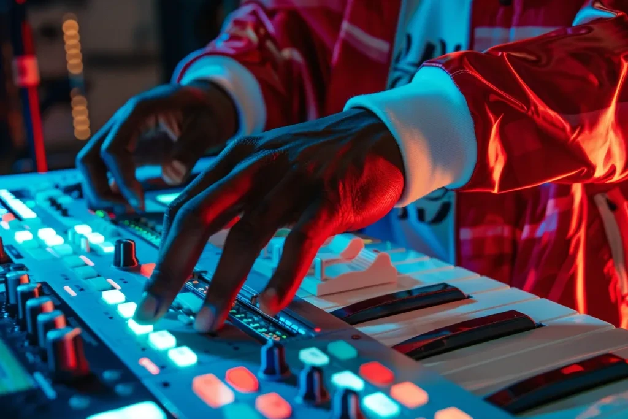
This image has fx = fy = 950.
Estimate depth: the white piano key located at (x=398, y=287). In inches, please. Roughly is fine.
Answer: It's roughly 24 in from the lens.
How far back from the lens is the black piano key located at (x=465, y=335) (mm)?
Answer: Roughly 534 mm from the viewpoint.
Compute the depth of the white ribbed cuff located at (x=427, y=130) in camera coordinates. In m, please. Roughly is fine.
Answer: 0.59 m from the camera.
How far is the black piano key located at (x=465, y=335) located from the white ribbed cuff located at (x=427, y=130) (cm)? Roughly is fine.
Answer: approx 13 cm
